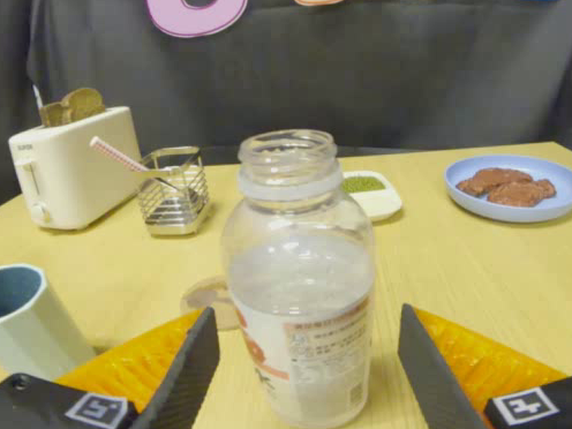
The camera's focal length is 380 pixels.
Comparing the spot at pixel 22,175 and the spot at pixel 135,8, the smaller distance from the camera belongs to the spot at pixel 22,175.
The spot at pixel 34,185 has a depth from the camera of 45.2 cm.
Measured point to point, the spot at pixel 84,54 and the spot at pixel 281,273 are 96.4 cm apart.
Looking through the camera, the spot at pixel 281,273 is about 13.1 cm away.
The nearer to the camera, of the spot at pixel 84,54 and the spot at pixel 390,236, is the spot at pixel 390,236.
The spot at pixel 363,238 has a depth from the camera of 14.2 cm.
